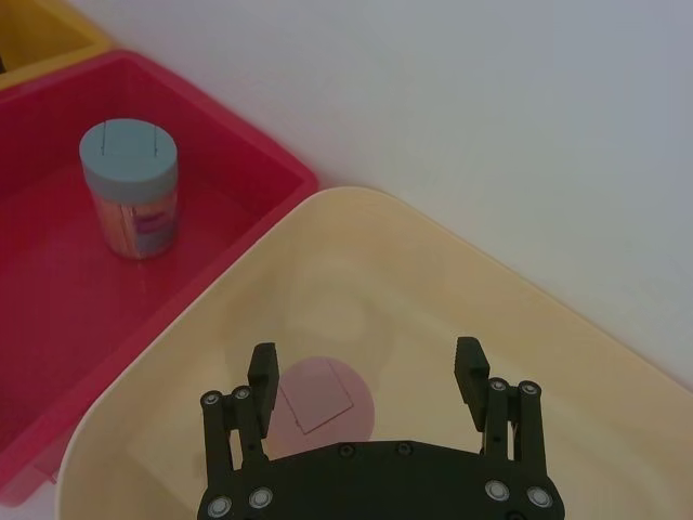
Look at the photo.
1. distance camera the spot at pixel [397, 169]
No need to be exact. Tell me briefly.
Maybe 11 in.
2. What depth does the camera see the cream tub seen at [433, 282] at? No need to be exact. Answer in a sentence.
The depth is 12 in.
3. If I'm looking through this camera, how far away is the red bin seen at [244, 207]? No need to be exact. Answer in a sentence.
It's roughly 13 in from the lens.
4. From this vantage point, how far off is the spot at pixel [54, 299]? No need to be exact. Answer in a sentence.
It's roughly 10 in from the lens.
